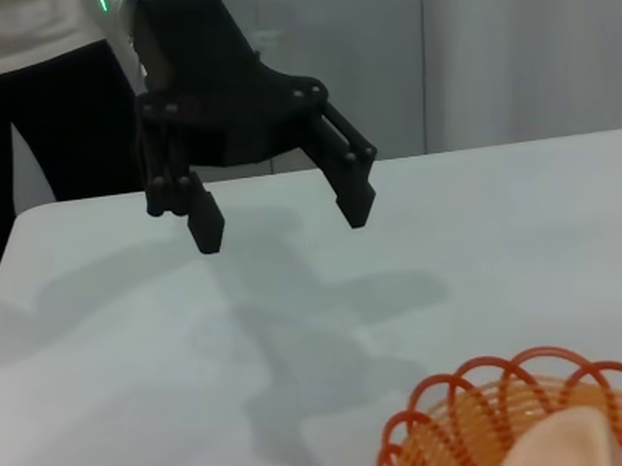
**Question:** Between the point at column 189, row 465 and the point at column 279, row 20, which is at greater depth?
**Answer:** the point at column 279, row 20

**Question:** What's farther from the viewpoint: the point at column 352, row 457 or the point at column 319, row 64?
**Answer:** the point at column 319, row 64

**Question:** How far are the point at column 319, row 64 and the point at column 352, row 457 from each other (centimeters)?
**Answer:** 159.6 centimetres

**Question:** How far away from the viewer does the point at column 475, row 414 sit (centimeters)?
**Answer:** 38.5 centimetres

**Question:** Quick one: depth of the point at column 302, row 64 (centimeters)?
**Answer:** 195.6 centimetres

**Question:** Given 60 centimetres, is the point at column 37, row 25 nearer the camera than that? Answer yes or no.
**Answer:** no

